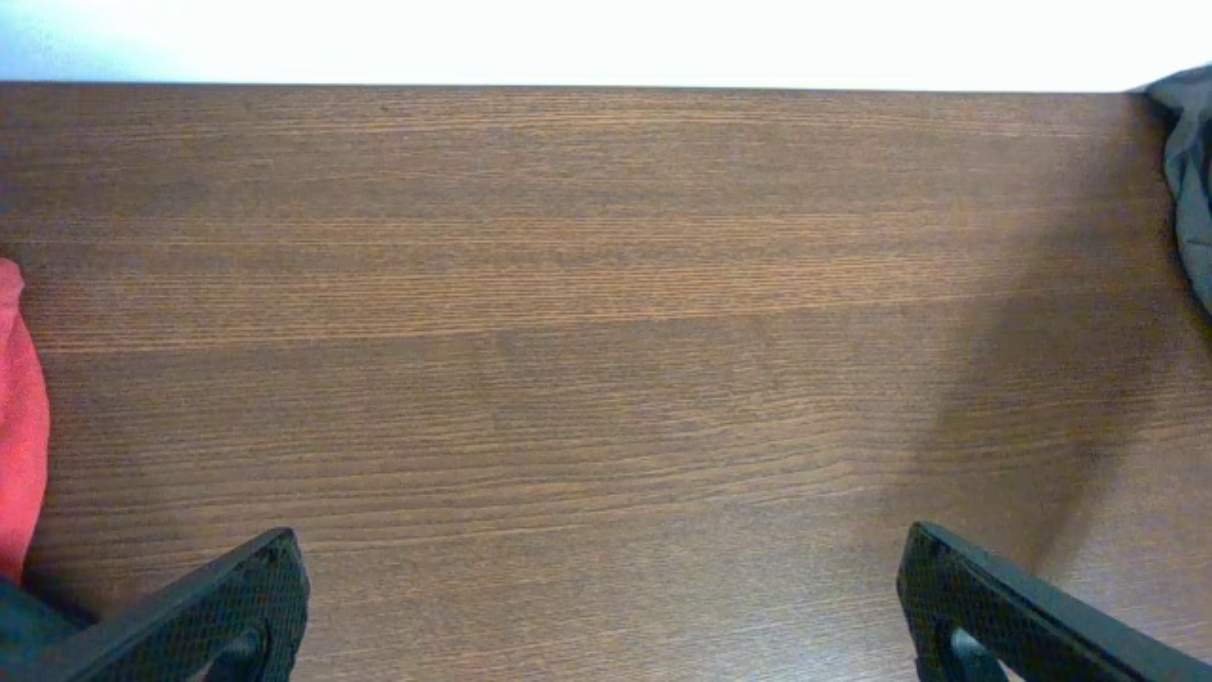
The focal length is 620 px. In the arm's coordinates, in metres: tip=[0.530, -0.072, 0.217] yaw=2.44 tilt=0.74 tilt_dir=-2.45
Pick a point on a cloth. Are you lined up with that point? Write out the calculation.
Cloth: pixel (31, 474)
Spot straight below the gripper: (535, 524)
Error right in the image ≈ -0.220 m
Error up in the image ≈ 0.021 m
Image right, in the arm's axes = (cos(yaw), sin(yaw)) = (cos(2.44), sin(2.44)) = (-0.764, 0.645)
Image up, in the arm's axes = (-sin(yaw), cos(yaw)) = (-0.645, -0.764)
Move = error right × image right + error up × image up = -0.220 × (-0.764, 0.645) + 0.021 × (-0.645, -0.764) = (0.155, -0.158) m
Target = tip + move = (0.530, -0.072) + (0.155, -0.158) = (0.685, -0.230) m
Distance to move = √(0.155² + (-0.158)²) = 0.221 m
Lined up (within 0.02 m)? 0.221 ≥ 0.02, so no
